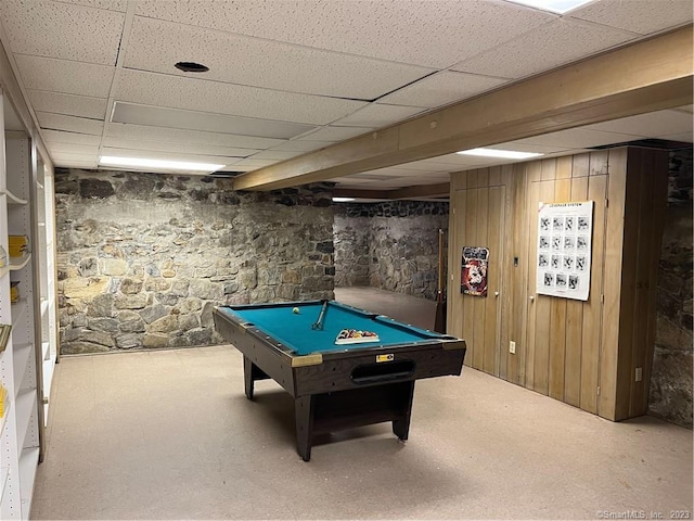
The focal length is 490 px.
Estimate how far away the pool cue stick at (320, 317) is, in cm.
376.6
